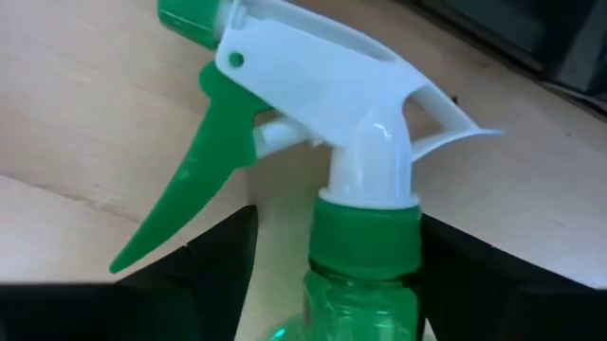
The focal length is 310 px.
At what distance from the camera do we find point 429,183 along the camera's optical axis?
4.02 inches

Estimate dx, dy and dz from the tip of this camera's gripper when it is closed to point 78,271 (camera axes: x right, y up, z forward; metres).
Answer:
(-0.095, -0.020, 0.006)

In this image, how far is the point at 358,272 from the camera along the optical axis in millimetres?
73

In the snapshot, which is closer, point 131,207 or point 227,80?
point 227,80

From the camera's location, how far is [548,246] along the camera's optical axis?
11.4 centimetres

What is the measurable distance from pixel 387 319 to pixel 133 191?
0.284 feet

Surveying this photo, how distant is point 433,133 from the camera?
0.095 metres

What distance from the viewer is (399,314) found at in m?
0.073

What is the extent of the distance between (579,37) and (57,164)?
5.74 inches

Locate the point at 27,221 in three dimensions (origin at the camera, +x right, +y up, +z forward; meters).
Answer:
(-0.095, -0.018, 0.106)

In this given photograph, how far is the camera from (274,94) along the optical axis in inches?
2.77

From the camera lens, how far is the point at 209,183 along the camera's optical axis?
76 millimetres

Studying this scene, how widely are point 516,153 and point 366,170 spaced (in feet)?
0.193

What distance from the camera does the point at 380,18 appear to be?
0.082 metres

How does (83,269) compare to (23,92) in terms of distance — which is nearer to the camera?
(23,92)

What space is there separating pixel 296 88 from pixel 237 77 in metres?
0.013

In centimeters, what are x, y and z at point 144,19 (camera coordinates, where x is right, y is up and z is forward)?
(-4.2, 4.0, 8.1)

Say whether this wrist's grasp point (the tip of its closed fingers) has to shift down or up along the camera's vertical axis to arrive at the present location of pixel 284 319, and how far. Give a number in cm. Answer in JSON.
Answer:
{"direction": "down", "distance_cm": 4.4}

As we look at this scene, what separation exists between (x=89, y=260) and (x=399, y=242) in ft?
0.363

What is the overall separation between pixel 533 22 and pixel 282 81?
0.193 feet

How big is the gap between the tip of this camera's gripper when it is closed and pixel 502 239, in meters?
0.064

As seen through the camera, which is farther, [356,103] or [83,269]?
[83,269]

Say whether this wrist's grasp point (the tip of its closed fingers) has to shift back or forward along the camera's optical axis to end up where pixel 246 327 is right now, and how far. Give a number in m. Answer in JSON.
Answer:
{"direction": "forward", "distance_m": 0.019}

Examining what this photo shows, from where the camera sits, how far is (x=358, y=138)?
0.074 metres

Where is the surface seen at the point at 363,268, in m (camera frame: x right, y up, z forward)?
(0.015, -0.024, 0.073)
